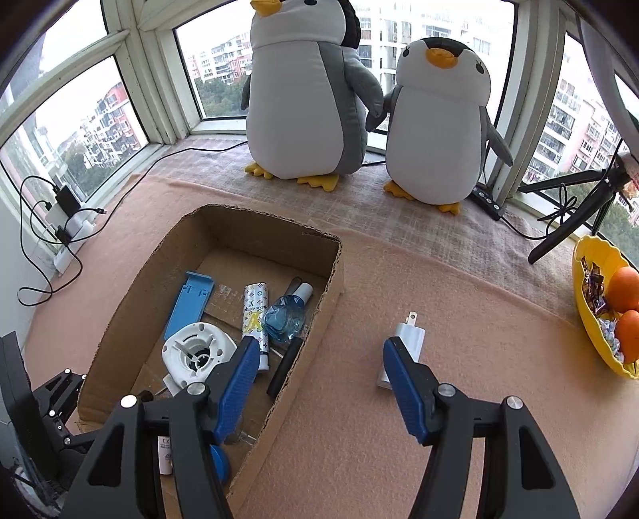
In camera coordinates, the small blue bottle at column 286, row 317 has a depth of 19.6 cm.
The direct distance between pixel column 346, row 288 and the white charger at column 412, row 338 works out to 8.4 cm.
The patterned tube at column 255, row 315 sits 20.3 cm from the camera.
In camera coordinates, the white charger at column 412, row 338 has a depth of 17.0 cm.
Seen from the camera, the pink worktop at column 459, row 319 lies at a depth of 20.8 cm.
Looking through the camera, pixel column 217, row 318 is about 21.9 cm away.
